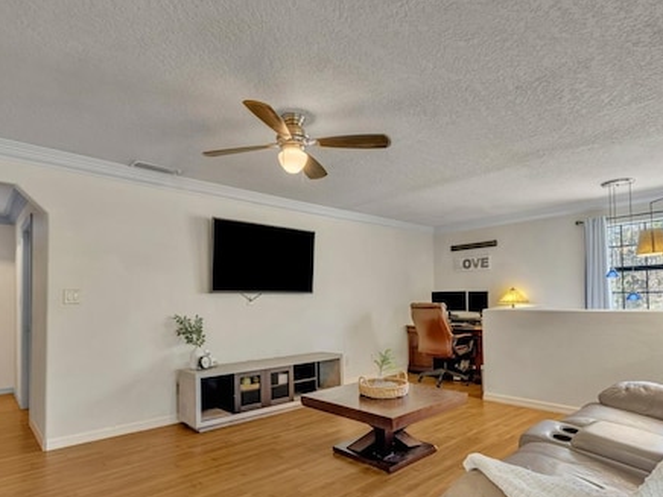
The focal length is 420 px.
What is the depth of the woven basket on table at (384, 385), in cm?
302.5
